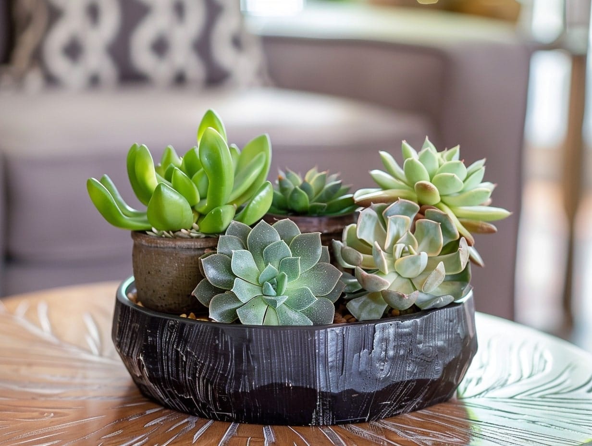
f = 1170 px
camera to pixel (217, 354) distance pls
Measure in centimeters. About 80.1 cm.
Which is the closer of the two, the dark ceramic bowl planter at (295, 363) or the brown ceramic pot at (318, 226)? The dark ceramic bowl planter.
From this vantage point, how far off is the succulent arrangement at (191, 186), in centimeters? About 85.0 cm.
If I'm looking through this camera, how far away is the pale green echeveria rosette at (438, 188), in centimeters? About 85.5 cm.
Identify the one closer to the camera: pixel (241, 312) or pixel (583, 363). Pixel (241, 312).
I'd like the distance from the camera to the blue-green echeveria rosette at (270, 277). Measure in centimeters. About 80.3 cm.
